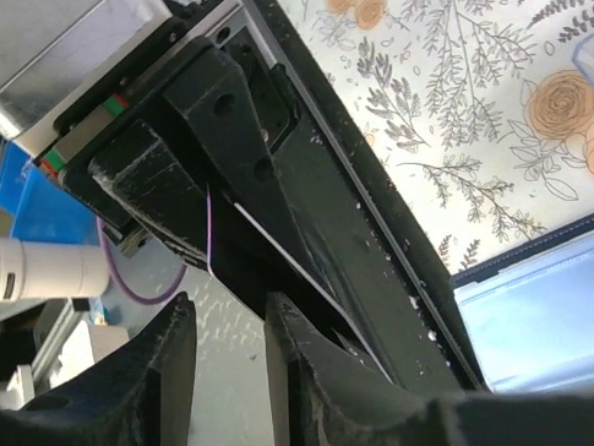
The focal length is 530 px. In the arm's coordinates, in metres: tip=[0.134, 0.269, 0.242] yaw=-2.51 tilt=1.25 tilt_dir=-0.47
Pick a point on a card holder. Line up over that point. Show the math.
Card holder: at (572, 325)
Where the gripper would land: (575, 298)
Gap right in the image ≈ -0.003 m
Gap up in the image ≈ -0.014 m
Image right, in the arm's axes = (cos(yaw), sin(yaw)) = (cos(-2.51), sin(-2.51)) = (-0.807, -0.590)
Image up, in the arm's axes = (-sin(yaw), cos(yaw)) = (0.590, -0.807)
Move = gap right * image right + gap up * image up = -0.003 * (-0.807, -0.590) + (-0.014) * (0.590, -0.807) = (-0.006, 0.013) m
New position = tip + move = (0.134, 0.269) + (-0.006, 0.013) = (0.128, 0.282) m
Distance to move = sqrt((-0.006)^2 + 0.013^2) = 0.014 m
Lined up to begin with (within 0.02 m)? 0.014 < 0.02, so yes
